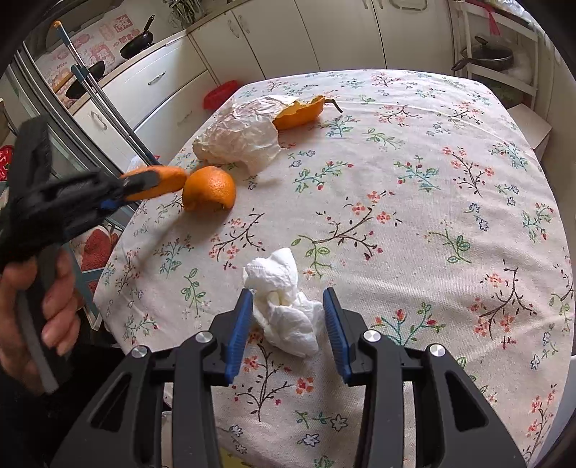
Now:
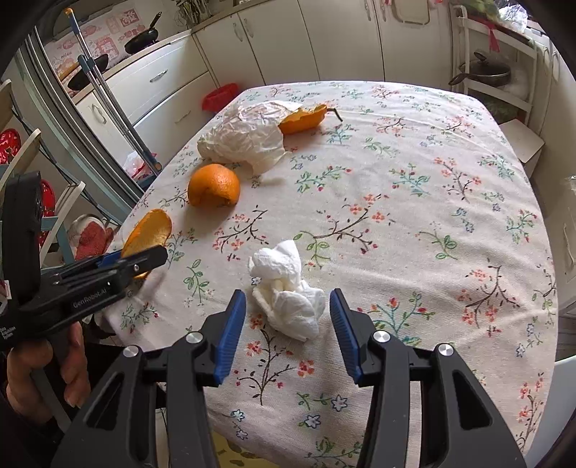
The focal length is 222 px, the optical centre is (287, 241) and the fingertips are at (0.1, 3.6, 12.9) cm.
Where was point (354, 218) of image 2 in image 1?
[357, 219]
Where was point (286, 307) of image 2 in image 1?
[282, 323]
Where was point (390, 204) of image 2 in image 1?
[396, 202]
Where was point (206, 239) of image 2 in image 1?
[202, 246]
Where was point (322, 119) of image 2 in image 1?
[320, 112]
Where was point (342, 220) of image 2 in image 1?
[344, 221]
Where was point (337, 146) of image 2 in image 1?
[337, 140]
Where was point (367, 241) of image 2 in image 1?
[371, 245]
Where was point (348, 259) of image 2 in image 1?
[351, 266]
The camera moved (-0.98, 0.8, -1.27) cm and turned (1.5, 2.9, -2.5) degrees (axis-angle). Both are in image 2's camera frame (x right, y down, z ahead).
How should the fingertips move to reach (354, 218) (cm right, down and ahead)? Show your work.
Match in image 1: (357, 219)
Lens distortion: small
Without the rotation = (357, 219) rotated by (-1.5, -2.9, 2.5) degrees = (345, 228)
Shift in y = 228 − 218 = 10 px
Pixels from centre = 228 − 241 = -13 px
Depth = (focal length × move down − pixels from centre × move ahead) ÷ shift = (222 × 0.8 − (-13) × (-1.27)) ÷ 10 = (177.6 − 16.51) ÷ 10 = 161.09 ÷ 10 = 16.1 cm
Right of the camera ≈ 5.1 cm
Down from the camera ≈ -1.7 cm
Offset = (right, down, depth) − fingertips = (5.1, -1.7, 16.1) − (0.1, 3.6, 12.9) = (5.0, -5.3, 3.2) cm
If I closed now, would that point be between the fingertips? no
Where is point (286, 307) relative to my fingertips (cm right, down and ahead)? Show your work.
Match in image 1: (282, 323)
Lens distortion: too large to triangulate
Depth by eye ≈ 11.9 cm
Right of the camera ≈ -0.1 cm
Down from the camera ≈ 3.7 cm
Offset = (right, down, depth) − fingertips = (-0.1, 3.7, 11.9) − (0.1, 3.6, 12.9) = (-0.2, 0.1, -1.0) cm
If I closed now, would that point be between the fingertips? yes
